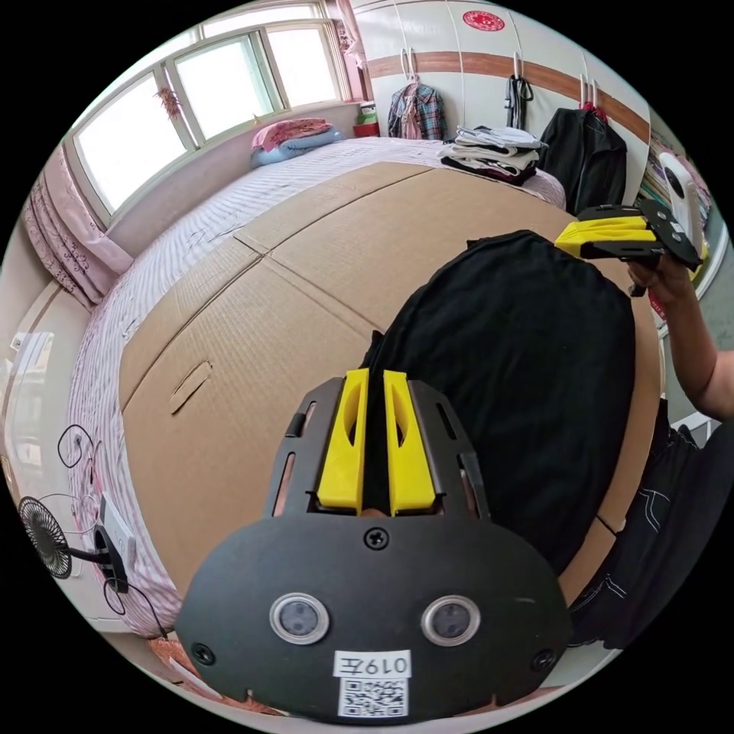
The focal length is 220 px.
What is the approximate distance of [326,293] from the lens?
1.195 feet

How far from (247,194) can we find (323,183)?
721 millimetres

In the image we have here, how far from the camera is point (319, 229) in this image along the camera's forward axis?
18.95 inches

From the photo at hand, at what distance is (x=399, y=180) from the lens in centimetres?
60.1

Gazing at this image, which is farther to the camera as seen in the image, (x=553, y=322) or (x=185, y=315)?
(x=185, y=315)

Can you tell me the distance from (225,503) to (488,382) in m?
0.39

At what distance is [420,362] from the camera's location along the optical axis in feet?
0.86

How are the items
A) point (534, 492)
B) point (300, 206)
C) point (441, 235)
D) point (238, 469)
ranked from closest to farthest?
point (534, 492), point (238, 469), point (441, 235), point (300, 206)

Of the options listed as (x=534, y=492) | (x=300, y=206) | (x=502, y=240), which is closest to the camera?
(x=534, y=492)

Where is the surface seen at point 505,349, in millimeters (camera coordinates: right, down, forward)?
(180, -29, 254)

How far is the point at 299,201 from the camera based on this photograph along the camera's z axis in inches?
24.33

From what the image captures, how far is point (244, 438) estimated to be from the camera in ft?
0.89

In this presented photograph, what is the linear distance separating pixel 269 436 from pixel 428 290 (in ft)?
1.02

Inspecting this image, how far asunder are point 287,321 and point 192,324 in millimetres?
299

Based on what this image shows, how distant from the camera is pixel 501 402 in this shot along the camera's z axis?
0.23 m

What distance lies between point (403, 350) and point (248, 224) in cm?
78.6

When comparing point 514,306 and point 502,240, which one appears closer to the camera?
point 514,306

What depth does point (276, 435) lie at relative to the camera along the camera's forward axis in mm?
266

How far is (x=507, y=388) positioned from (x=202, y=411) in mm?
466

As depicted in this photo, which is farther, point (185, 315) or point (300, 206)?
point (300, 206)

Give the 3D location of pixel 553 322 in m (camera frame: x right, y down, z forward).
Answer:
(0.286, -0.076, 0.258)

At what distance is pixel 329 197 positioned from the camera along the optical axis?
589 millimetres

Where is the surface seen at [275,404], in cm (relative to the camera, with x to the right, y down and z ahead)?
(-13.3, 4.6, 28.7)
